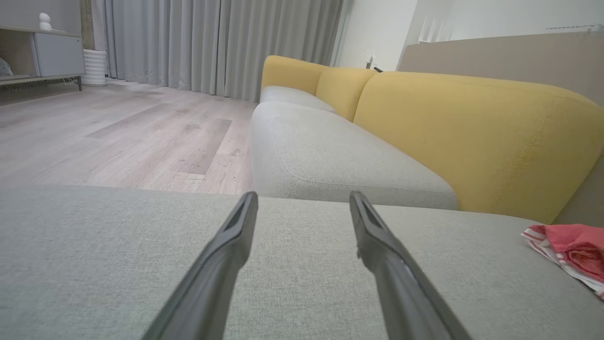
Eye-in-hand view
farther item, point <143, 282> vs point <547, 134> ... point <547, 134>
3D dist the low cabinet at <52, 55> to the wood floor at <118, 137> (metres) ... 1.223
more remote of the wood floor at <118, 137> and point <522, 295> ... wood floor at <118, 137>
